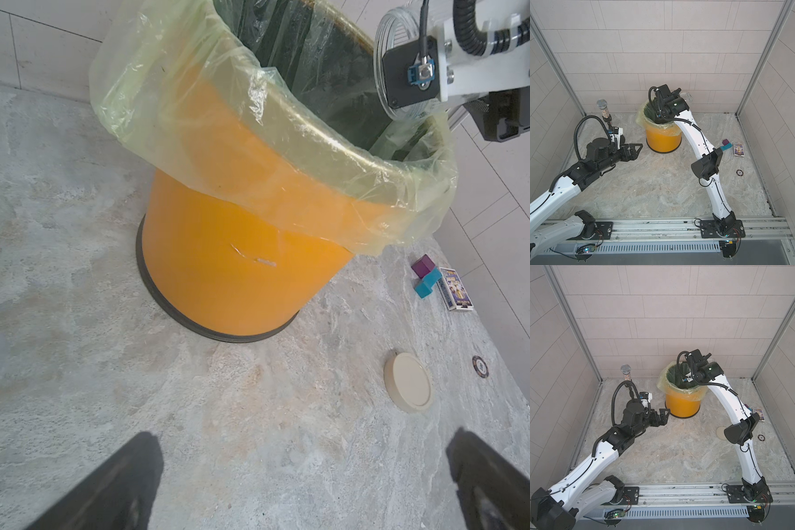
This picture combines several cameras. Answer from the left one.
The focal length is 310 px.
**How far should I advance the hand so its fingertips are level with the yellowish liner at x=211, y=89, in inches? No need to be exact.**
5 in

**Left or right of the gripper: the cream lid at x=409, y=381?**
Right

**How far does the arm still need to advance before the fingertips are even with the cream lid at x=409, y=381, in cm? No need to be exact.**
27 cm

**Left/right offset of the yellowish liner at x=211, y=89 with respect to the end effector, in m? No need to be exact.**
Left by 0.05 m

